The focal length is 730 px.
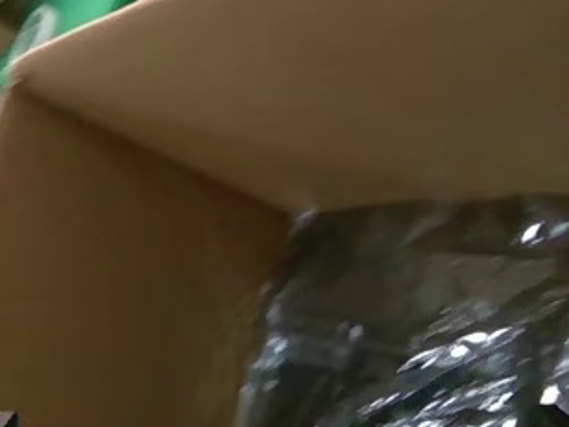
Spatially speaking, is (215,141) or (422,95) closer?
(422,95)

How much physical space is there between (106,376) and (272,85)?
0.464 feet

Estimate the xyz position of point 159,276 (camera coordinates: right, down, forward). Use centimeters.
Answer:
(-5.2, 2.5, 30.2)

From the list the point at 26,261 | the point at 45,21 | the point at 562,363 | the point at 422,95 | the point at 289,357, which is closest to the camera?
the point at 422,95

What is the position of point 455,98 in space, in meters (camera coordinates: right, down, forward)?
(0.045, -0.030, 0.190)

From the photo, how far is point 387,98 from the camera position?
7.89 inches

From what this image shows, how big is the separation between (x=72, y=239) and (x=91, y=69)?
74 millimetres

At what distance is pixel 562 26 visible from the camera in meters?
0.146

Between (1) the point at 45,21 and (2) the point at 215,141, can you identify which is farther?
(1) the point at 45,21

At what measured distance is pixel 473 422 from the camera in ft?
0.795

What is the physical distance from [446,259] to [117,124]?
0.135 meters

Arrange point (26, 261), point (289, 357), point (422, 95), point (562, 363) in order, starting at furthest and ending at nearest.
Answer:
point (289, 357), point (26, 261), point (562, 363), point (422, 95)

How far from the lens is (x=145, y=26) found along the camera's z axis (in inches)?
7.64

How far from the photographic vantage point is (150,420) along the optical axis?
0.299 m

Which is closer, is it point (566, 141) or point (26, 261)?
point (566, 141)

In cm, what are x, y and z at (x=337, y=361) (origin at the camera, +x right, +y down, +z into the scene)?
(2.0, 5.7, 29.2)

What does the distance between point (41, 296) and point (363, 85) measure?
149mm

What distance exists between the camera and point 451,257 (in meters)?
0.270

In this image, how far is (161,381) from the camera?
0.991ft

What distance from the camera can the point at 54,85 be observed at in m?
0.258

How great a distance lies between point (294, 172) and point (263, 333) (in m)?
0.082

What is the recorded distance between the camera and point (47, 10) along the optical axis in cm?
89.9

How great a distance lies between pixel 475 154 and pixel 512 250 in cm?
4.5
